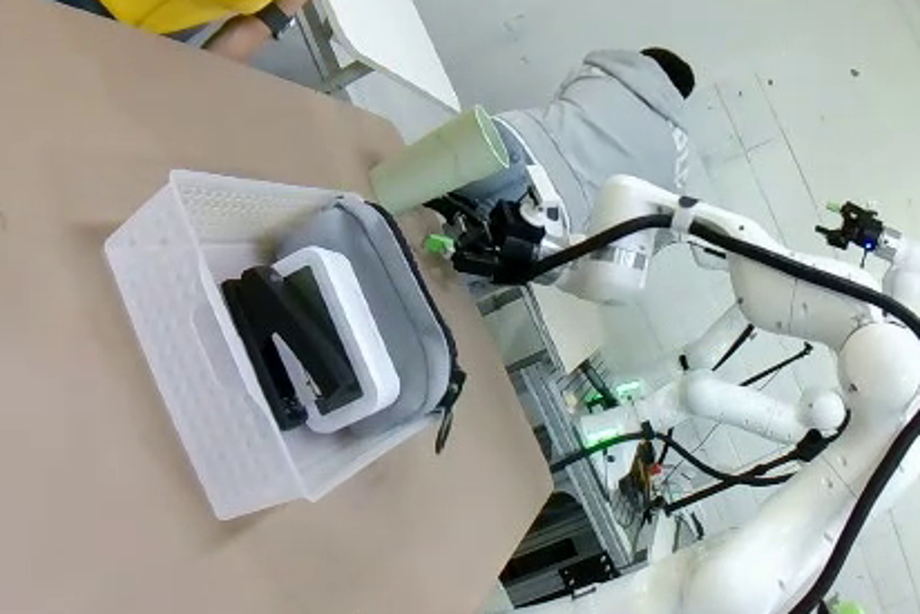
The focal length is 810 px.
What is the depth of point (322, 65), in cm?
126.1
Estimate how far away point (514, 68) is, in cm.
344.0
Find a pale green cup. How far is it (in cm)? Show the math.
Location: (463, 152)
Edge pixels: (423, 137), (450, 191)
Apparent size = √((450 - 423)² + (191 - 137)²) = 60 px
Physical size ≈ 7.5 cm
Depth = focal length × physical size / apparent size = 810 × 7.5 / 60 = 101.2 cm
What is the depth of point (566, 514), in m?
2.33
